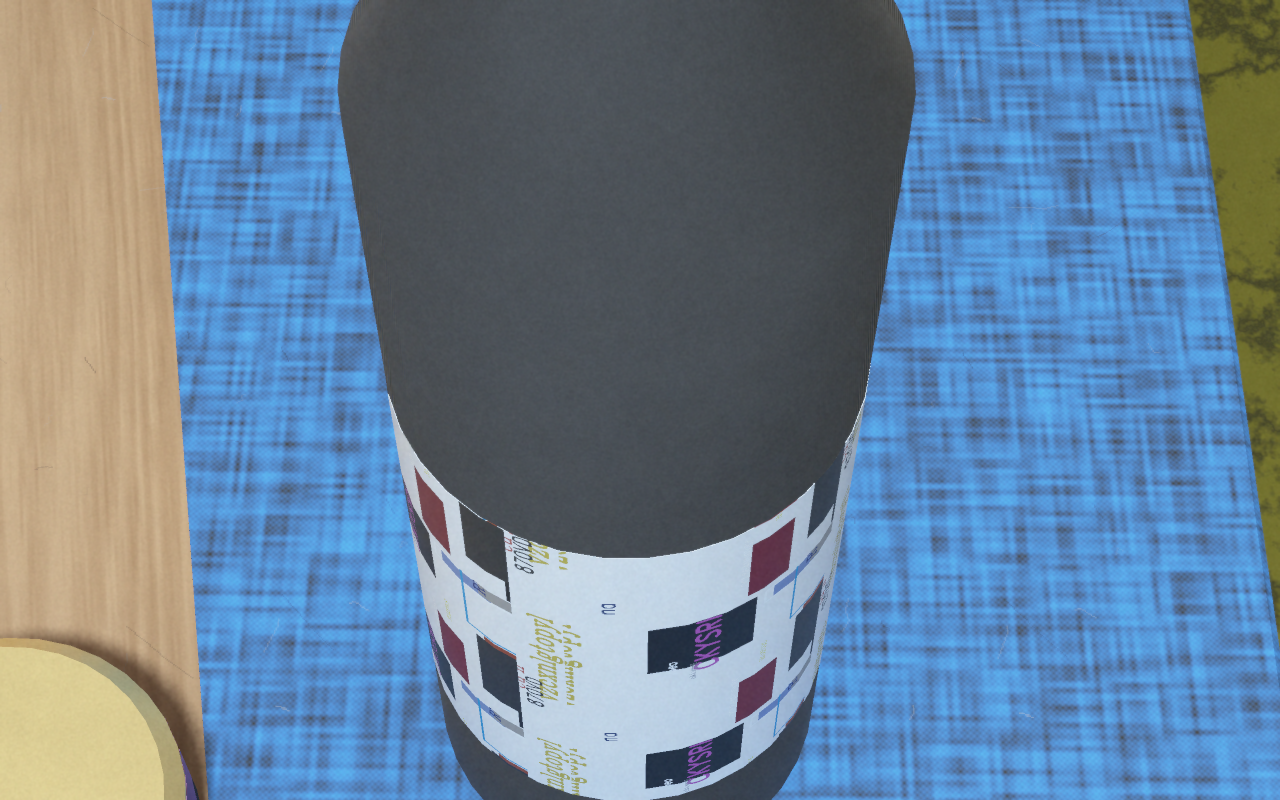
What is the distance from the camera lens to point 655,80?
31.7 centimetres

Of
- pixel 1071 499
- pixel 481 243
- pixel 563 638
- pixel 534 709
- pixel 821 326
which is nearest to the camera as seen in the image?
pixel 481 243

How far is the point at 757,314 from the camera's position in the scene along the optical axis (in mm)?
344

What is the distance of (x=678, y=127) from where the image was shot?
32.1 cm

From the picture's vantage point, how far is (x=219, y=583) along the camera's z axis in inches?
22.51

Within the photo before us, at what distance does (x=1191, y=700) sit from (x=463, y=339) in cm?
26.8

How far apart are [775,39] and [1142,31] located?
14.30 inches

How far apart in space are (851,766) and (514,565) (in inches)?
6.35

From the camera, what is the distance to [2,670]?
522 mm

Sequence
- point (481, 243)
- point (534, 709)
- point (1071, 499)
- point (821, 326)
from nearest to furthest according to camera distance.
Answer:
1. point (481, 243)
2. point (821, 326)
3. point (534, 709)
4. point (1071, 499)

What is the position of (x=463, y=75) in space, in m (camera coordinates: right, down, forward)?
(-0.024, -0.045, 0.326)

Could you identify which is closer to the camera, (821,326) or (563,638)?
(821,326)

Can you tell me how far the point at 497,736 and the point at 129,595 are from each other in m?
0.122

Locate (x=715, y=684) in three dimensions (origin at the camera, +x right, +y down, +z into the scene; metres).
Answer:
(0.015, 0.055, 0.457)

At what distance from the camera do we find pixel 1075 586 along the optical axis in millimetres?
572

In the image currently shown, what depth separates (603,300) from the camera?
13.18 inches

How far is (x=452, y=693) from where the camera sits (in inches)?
19.89

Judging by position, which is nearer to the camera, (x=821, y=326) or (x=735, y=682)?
(x=821, y=326)

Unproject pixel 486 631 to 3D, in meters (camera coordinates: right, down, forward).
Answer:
(-0.029, 0.044, 0.450)

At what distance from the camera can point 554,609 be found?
425mm

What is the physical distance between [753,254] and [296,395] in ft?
0.932

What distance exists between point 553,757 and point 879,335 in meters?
0.171

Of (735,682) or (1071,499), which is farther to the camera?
(1071,499)
